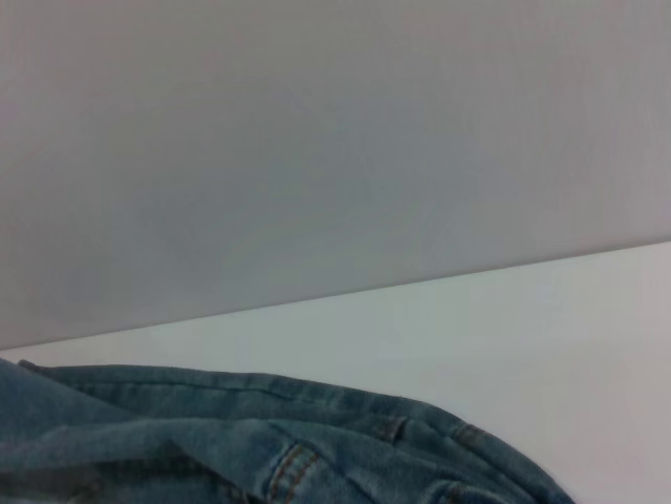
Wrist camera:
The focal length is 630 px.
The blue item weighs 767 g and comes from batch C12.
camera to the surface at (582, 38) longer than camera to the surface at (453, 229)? No.
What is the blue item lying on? The blue item is lying on a flat white surface.
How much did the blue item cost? Can't tell from the photo.
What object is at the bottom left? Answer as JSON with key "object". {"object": "denim garment"}
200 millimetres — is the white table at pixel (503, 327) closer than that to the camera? No.
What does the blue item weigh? The blue item weighs 767 g.
